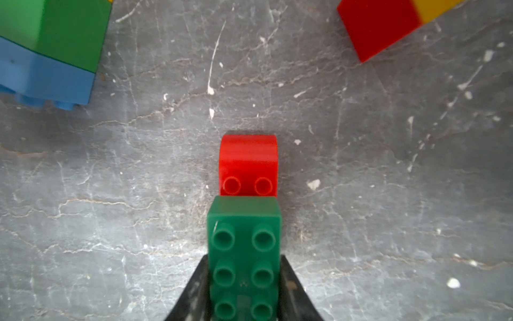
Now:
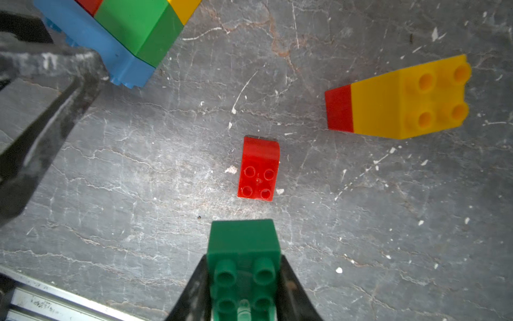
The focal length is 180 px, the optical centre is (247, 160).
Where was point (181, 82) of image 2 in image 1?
[131, 79]
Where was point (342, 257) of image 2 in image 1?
[452, 260]
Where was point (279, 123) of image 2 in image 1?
[281, 84]
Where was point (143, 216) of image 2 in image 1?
[138, 273]
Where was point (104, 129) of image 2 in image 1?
[61, 175]
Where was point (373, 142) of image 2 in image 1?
[447, 54]
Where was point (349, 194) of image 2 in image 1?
[431, 154]
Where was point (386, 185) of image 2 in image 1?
[496, 119]
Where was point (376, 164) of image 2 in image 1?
[465, 90]
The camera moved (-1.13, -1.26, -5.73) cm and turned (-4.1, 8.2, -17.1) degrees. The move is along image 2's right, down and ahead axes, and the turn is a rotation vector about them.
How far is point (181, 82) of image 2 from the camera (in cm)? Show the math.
Same point in image 1: (131, 79)
Lens distortion: small
With the camera's turn undone = (131, 79) rotated by (4.1, -8.2, 17.1) degrees = (121, 14)
Shift in y = 14 − 82 = -68 px
Pixels from centre = 14 − 160 = -146 px
Depth = (focal length × move down − pixels from centre × move ahead) / shift = (180 × (-1.26) − (-146) × (-5.73)) / (-68) = (-226.8 − 836.58) / (-68) = -1063.38 / (-68) = 15.6 cm
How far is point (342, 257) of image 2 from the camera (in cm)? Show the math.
Same point in image 1: (452, 260)
Lens distortion: small, but non-square pixels can throw off triangulation
Estimated depth ≈ 19.5 cm
